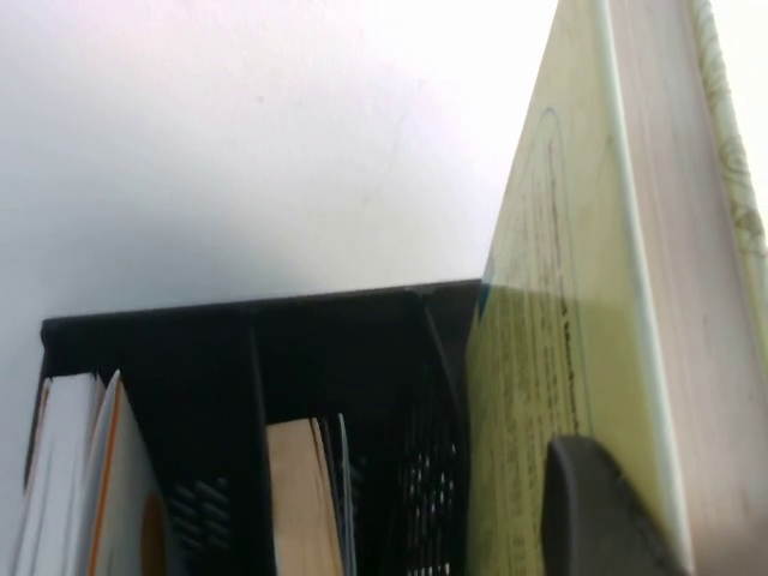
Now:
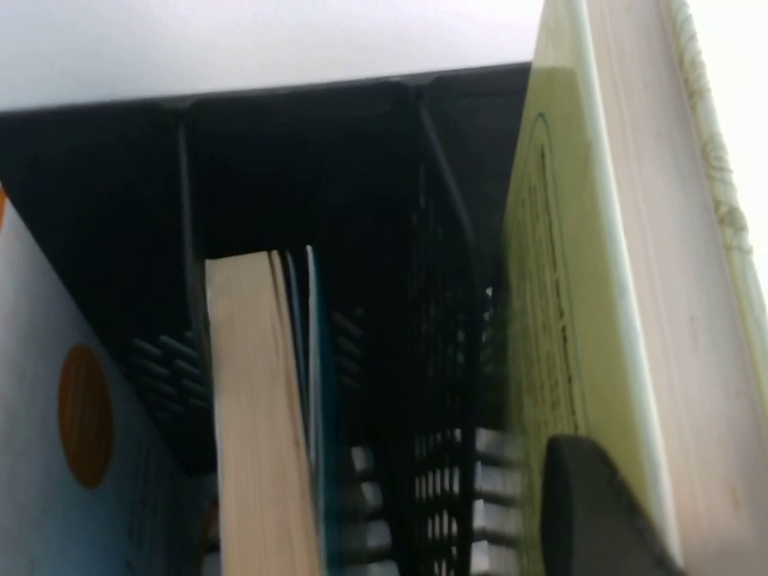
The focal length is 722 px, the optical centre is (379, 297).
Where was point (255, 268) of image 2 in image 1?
[300, 431]
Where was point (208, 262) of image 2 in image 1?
[268, 427]
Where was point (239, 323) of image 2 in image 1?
[290, 476]
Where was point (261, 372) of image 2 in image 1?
[308, 516]
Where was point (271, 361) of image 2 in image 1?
[315, 507]
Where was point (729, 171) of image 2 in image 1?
moved
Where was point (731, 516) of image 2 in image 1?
on the gripper
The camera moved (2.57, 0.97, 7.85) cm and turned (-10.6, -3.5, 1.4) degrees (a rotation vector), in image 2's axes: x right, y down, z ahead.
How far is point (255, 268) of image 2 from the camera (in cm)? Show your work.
Match in image 1: (300, 431)
Lens distortion: small
With the camera's turn undone = (300, 431) rotated by (10.6, 3.5, -1.4) degrees = (347, 297)
Disparity in x = 347 − 255 = 92 px
Pixels from centre = 347 − 379 = -32 px
Depth = (focal length × move right − pixels from centre × move ahead) ÷ disparity = (722 × 2.57 − (-32) × 7.85) ÷ 92 = (1855.54 − (-251.2)) ÷ 92 = 2106.74 ÷ 92 = 22.9 cm
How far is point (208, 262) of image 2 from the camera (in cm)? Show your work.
Match in image 1: (268, 427)
Lens distortion: small
With the camera's turn undone = (268, 427) rotated by (10.6, 3.5, -1.4) degrees = (316, 294)
Disparity in x = 316 − 208 = 108 px
Pixels from centre = 316 − 379 = -63 px
Depth = (focal length × move right − pixels from centre × move ahead) ÷ disparity = (722 × 2.57 − (-63) × 7.85) ÷ 108 = (1855.54 − (-494.55)) ÷ 108 = 2350.09 ÷ 108 = 21.8 cm
